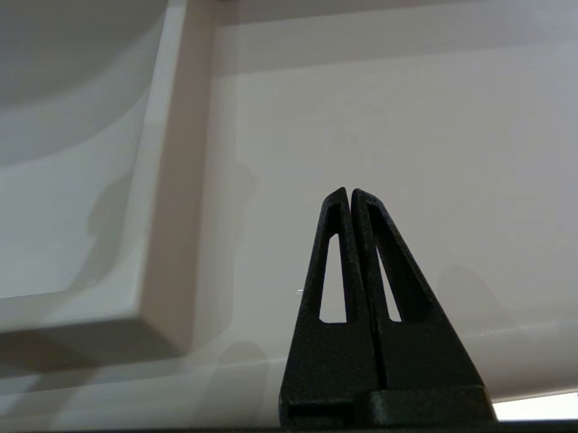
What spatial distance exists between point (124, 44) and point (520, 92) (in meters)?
0.36

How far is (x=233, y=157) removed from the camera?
0.29 m

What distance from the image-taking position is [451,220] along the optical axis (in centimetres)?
23.5

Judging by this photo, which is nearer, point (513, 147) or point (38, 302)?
point (38, 302)

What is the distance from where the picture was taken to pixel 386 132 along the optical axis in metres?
0.28

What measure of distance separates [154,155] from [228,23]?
0.731 feet

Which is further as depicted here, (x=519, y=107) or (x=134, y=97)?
(x=134, y=97)

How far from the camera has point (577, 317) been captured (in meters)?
0.19

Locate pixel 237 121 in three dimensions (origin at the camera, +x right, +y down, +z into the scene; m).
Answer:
(-0.039, -0.073, 0.306)

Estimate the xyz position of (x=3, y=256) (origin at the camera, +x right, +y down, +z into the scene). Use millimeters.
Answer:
(-207, 29, 303)

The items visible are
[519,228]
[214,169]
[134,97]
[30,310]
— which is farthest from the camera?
[134,97]

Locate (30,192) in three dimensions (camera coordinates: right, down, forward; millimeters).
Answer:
(-212, -20, 339)

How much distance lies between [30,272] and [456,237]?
28.9 centimetres

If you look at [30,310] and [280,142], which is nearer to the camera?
[30,310]

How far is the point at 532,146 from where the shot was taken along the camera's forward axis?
0.26 meters

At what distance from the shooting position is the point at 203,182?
10.90 inches

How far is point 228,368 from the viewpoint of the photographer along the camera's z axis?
0.21 metres

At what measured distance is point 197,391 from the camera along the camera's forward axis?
202mm

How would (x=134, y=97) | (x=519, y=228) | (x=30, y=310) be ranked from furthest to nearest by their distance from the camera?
(x=134, y=97) → (x=519, y=228) → (x=30, y=310)

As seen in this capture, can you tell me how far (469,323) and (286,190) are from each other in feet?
0.46

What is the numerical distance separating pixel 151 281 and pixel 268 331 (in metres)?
0.07

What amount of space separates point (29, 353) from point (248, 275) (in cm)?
11.2

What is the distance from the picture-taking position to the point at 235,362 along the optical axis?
0.679 feet
